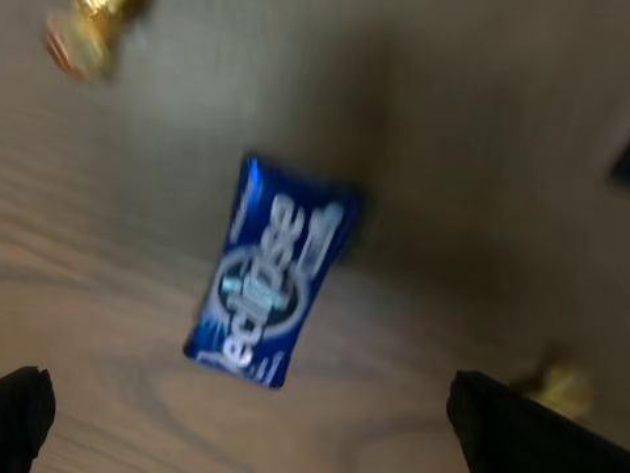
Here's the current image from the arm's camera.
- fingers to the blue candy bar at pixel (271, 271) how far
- About 41 mm.
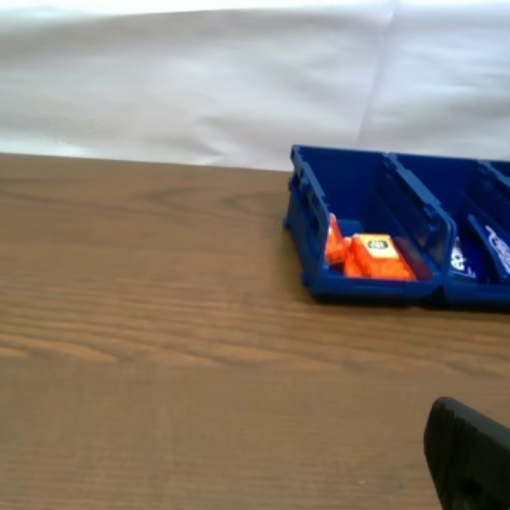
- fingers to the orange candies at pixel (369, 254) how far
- About 332 mm.
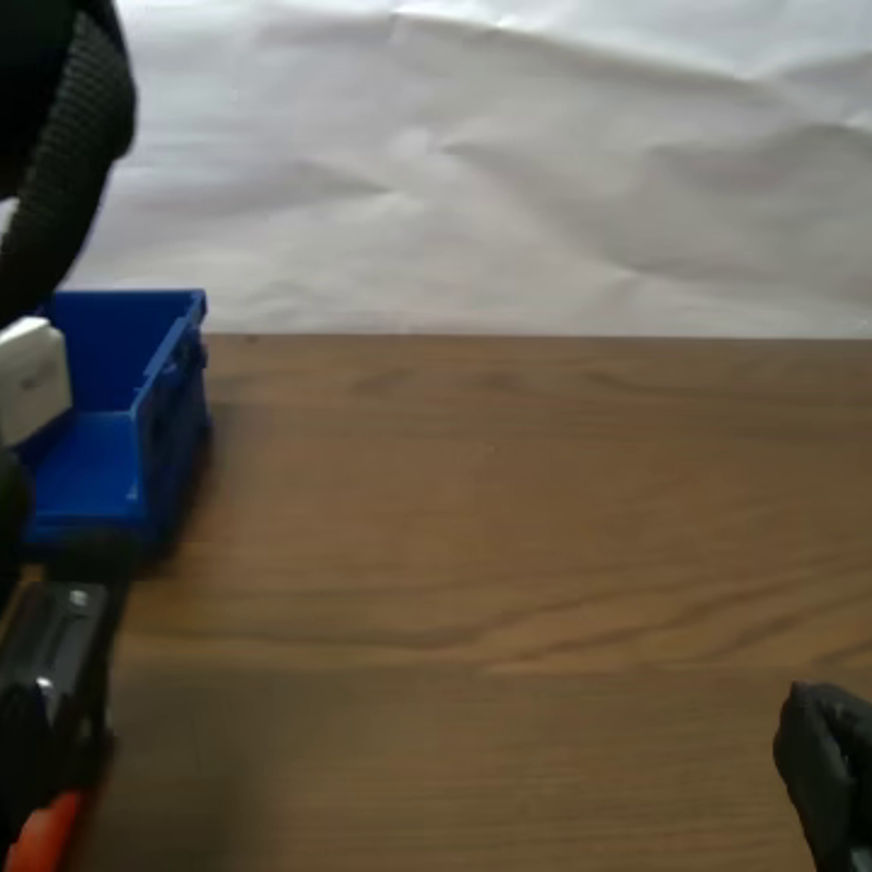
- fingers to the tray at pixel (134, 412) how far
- About 275 mm.
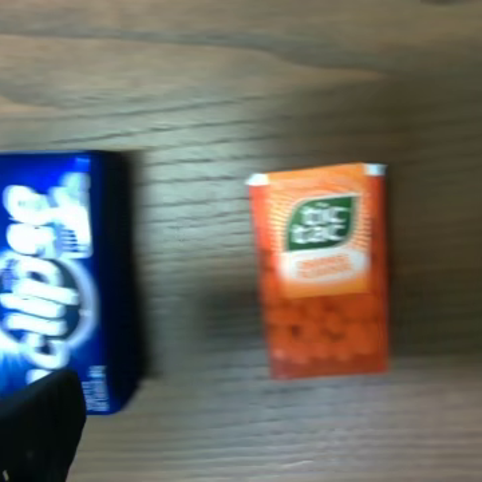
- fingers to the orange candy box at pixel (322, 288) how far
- About 40 mm.
